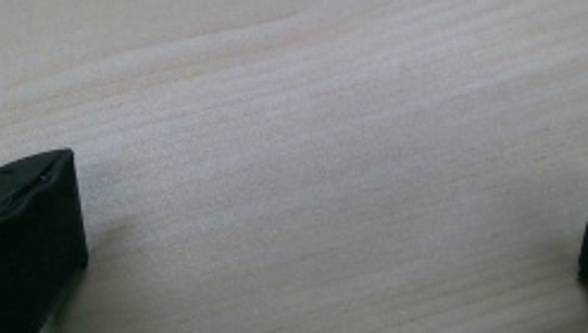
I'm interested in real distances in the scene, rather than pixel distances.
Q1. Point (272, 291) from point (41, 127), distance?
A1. 6.1 cm

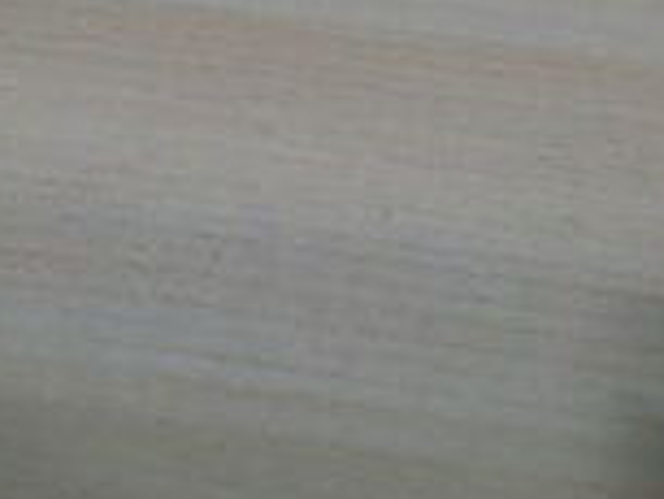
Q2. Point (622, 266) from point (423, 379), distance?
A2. 2.8 cm

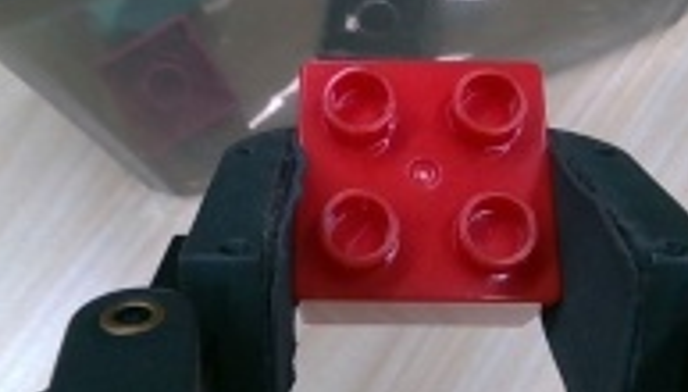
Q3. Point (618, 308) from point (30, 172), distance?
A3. 21.7 cm

